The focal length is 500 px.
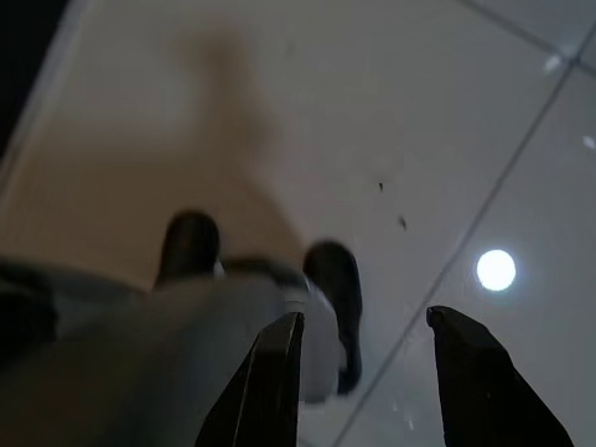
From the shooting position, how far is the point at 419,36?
59.8 centimetres

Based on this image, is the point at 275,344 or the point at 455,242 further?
the point at 455,242

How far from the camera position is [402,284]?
630 mm

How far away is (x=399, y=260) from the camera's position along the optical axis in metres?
0.627

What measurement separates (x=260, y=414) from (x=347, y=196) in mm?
558

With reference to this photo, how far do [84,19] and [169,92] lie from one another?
0.142 metres

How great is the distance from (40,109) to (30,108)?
1.4cm

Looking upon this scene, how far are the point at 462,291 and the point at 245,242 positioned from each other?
0.284 m

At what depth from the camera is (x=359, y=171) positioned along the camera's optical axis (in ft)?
2.044

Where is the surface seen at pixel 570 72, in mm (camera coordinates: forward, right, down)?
(577, 321, -178)

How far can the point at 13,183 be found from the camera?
0.705 metres

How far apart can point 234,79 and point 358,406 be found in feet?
1.477

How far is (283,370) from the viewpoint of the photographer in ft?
0.289

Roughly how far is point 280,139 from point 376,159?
0.122 m

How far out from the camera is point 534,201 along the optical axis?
23.44 inches

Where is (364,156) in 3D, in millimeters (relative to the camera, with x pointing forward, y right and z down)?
(620, 83, -83)

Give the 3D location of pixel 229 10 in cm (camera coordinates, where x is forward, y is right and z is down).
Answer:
(62.7, -8.3, -26.2)

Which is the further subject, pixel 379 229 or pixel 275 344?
pixel 379 229

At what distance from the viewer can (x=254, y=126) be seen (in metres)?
0.638

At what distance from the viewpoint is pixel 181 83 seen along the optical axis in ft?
2.123
